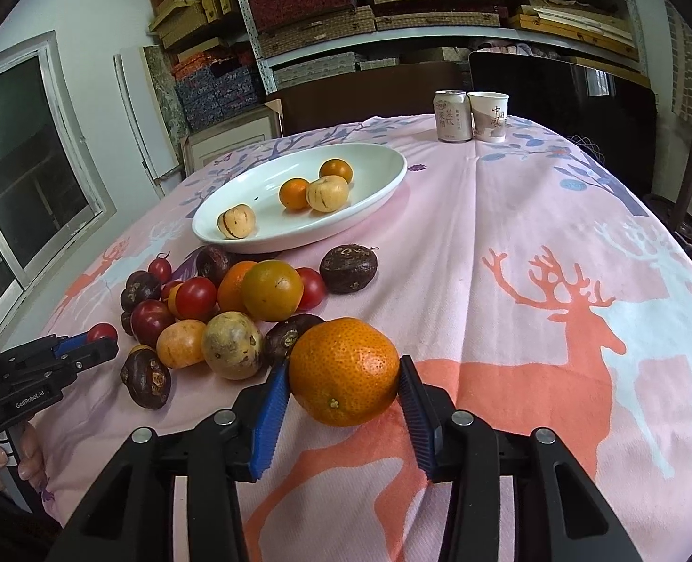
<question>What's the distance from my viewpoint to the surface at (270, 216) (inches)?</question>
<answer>12.6</answer>
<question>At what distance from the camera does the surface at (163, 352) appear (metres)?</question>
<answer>0.156</answer>
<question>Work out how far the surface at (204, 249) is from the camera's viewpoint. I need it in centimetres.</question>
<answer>23.5</answer>
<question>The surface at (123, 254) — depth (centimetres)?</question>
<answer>38.2</answer>
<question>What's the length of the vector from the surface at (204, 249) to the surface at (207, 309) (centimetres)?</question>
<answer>7.6</answer>
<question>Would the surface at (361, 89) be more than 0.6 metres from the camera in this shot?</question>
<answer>yes</answer>
